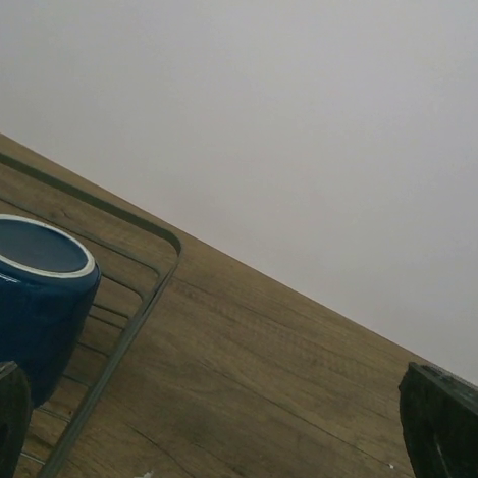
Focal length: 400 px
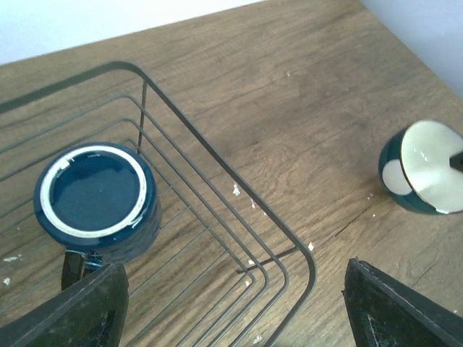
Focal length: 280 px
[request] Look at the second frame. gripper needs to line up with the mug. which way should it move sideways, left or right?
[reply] left
